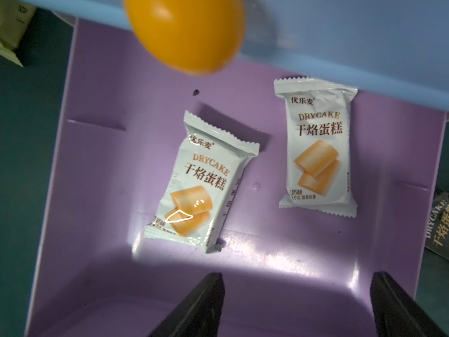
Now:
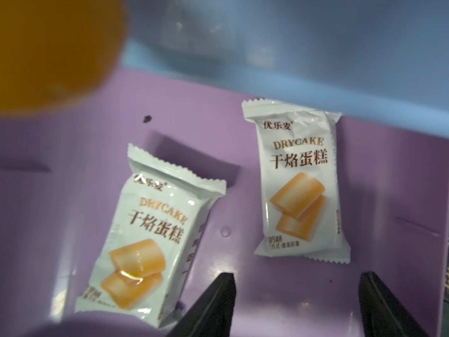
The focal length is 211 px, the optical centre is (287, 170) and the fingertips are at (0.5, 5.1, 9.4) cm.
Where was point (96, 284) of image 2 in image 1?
[161, 216]
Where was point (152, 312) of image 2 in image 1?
[202, 240]
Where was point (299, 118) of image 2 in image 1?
[320, 95]
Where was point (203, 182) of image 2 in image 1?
[242, 144]
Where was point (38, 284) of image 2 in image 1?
[120, 213]
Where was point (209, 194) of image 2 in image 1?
[245, 154]
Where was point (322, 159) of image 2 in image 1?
[337, 130]
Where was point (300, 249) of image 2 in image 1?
[316, 201]
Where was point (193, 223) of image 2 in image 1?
[233, 175]
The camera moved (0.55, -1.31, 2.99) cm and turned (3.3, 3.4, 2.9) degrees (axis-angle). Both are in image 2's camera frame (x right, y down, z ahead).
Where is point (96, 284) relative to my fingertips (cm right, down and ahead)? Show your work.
In image 1: (161, 216)
Lens distortion: small
Corrected for the turn = (161, 216) rotated by (-3.3, -3.4, -2.9) degrees = (144, 238)
Shift in x = 144 - 96 = 48 px
Pixels from centre = 144 - 287 = -143 px
Depth = (focal length * move right - pixels from centre * move ahead) / shift = (211 * 0.55 - (-143) * 2.99) / 48 = (116.05 - (-427.57)) / 48 = 543.62 / 48 = 11.3 cm
Right of the camera: about -10.3 cm
Down from the camera: about 5.7 cm
From the fingertips = (right, down, depth) - fingertips = (-10.3, 5.7, 11.3) - (0.5, 5.1, 9.4) = (-10.8, 0.6, 1.9) cm
Between the fingers? no
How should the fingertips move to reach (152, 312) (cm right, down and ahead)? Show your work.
In image 1: (202, 240)
Lens distortion: small, but non-square pixels can throw off triangulation
Estimated depth: about 10.9 cm
Right of the camera: about -7.0 cm
Down from the camera: about 6.9 cm
From the fingertips = (right, down, depth) - fingertips = (-7.0, 6.9, 10.9) - (0.5, 5.1, 9.4) = (-7.5, 1.8, 1.5) cm
Between the fingers? no
